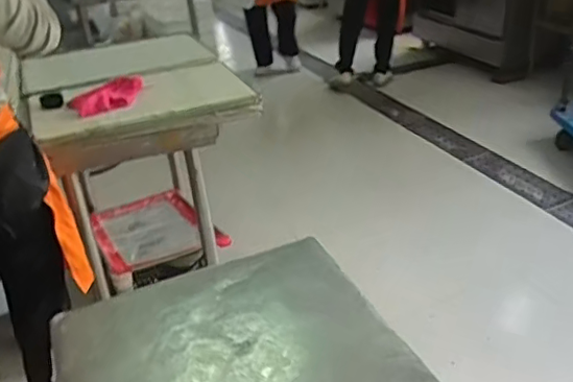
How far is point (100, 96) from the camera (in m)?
1.486
